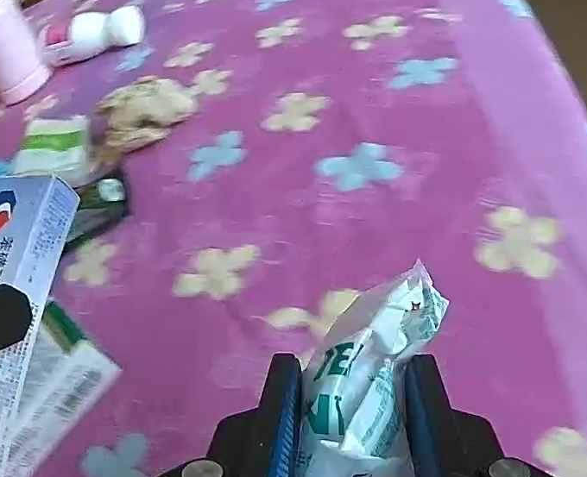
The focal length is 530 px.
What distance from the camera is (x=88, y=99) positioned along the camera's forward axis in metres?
0.454

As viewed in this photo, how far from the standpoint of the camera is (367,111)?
1.035 feet

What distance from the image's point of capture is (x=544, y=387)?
181mm

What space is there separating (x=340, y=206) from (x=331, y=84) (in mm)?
114

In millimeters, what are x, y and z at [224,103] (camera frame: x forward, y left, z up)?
(372, 50, 97)

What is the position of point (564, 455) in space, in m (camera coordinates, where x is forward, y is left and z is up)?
(0.163, -0.096, -0.079)

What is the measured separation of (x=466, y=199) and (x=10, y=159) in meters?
0.396

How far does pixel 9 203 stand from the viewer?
17.7 cm

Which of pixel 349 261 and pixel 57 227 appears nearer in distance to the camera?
pixel 57 227

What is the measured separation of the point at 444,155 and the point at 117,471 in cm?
22.6

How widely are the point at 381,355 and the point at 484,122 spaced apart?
21.3 cm

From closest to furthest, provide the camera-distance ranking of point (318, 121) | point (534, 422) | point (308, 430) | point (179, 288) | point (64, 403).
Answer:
point (308, 430) → point (534, 422) → point (64, 403) → point (179, 288) → point (318, 121)

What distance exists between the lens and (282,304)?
9.63 inches

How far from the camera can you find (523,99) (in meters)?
0.285

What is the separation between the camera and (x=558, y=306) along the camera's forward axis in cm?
20.1

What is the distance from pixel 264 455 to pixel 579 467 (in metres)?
0.137

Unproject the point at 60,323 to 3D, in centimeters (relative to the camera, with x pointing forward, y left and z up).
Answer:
(24.3, 11.5, -4.1)

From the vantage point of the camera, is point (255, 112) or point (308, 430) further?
point (255, 112)

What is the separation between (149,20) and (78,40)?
8.6 centimetres

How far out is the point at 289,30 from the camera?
41.6cm

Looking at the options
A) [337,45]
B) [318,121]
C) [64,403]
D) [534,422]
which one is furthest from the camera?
[337,45]

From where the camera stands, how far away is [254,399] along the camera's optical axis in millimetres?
218
